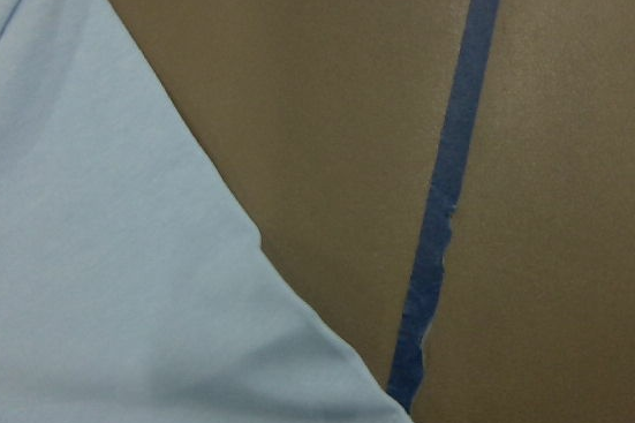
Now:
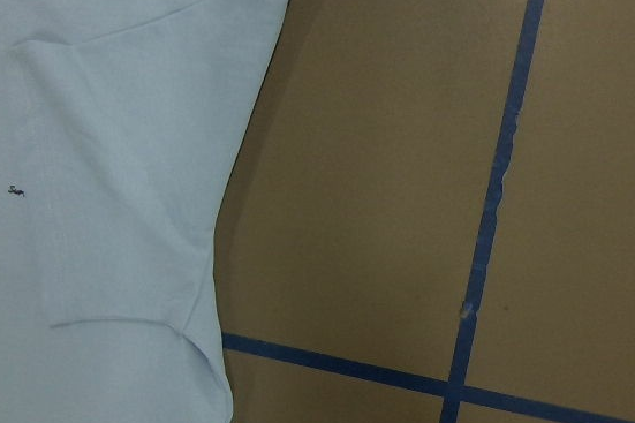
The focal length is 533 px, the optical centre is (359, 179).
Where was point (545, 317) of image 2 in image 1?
out of view
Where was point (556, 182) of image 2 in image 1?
[531, 350]
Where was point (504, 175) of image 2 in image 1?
[426, 332]
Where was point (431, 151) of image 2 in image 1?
[285, 279]
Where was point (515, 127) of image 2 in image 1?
[448, 235]
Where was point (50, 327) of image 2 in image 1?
out of view
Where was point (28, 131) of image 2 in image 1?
out of view
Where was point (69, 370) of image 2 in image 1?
out of view
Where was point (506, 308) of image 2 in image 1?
out of view
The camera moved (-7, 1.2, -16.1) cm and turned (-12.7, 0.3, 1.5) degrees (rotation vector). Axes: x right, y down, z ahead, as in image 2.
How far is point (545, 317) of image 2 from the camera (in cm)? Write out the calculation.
Match in image 1: out of view, so can't triangulate
Estimated depth: about 32.8 cm
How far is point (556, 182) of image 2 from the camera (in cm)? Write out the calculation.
Match in image 1: (531, 350)
Lens distortion: small
Corrected for the turn = (531, 350) rotated by (12.7, -0.3, -1.5) degrees = (523, 222)
Disparity in y = 222 - 182 = 40 px
Pixels from centre = 222 - 179 = 43 px
Depth = (focal length * move down - pixels from centre * move ahead) / disparity = (533 * 1.2 - 43 * (-16.1)) / 40 = (639.6 - (-692.3)) / 40 = 1331.9 / 40 = 33.3 cm
